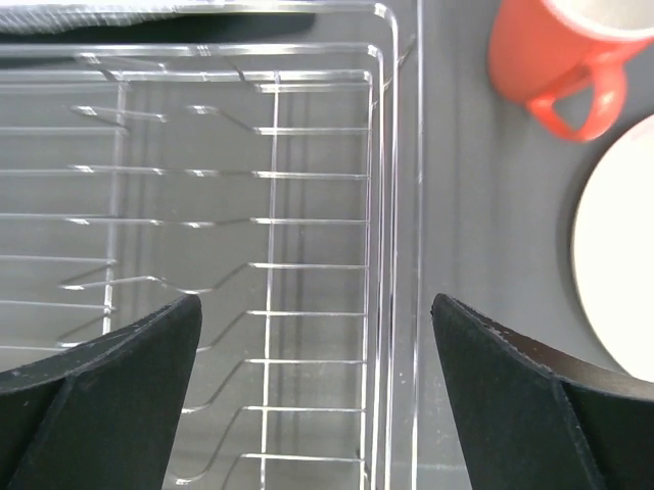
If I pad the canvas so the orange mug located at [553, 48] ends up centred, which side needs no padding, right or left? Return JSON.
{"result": "left"}
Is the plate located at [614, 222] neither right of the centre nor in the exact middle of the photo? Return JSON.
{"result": "no"}
